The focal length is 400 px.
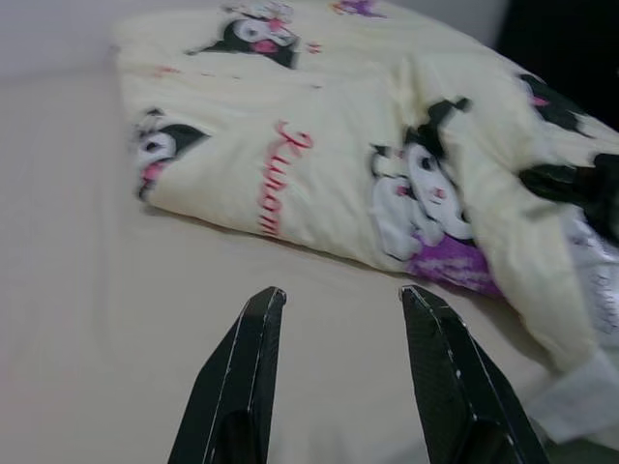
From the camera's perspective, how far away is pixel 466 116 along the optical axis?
1.254 ft

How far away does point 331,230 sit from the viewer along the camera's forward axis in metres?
0.417

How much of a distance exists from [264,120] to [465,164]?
231 millimetres

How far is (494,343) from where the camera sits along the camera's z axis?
0.365 meters

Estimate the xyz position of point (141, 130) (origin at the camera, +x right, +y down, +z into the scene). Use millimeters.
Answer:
(-233, -139, 540)

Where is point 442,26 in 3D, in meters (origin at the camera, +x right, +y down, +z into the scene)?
(0.264, -0.419, 0.805)

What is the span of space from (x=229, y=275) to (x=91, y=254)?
163mm

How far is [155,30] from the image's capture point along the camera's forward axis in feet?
2.614

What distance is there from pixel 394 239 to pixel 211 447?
34.9 centimetres

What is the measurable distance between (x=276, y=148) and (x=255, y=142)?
0.025 metres

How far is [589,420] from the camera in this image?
1.041 ft

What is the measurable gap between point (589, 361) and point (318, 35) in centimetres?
72.0

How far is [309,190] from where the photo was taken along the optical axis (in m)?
0.426

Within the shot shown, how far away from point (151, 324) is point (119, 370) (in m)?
0.049

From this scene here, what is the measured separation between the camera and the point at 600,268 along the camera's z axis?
297 millimetres

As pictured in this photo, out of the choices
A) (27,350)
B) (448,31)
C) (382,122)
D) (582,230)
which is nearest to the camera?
(582,230)

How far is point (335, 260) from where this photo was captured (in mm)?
433

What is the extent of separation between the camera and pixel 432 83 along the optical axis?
1.437 feet

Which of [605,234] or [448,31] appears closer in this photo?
[605,234]

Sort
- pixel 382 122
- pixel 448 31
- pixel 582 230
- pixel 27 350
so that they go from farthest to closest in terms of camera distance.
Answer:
pixel 448 31, pixel 382 122, pixel 27 350, pixel 582 230

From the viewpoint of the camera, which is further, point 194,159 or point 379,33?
point 379,33

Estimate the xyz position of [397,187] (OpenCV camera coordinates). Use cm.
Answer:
(8.5, -4.5, 39.9)

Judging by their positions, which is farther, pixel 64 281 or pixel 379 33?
pixel 379 33
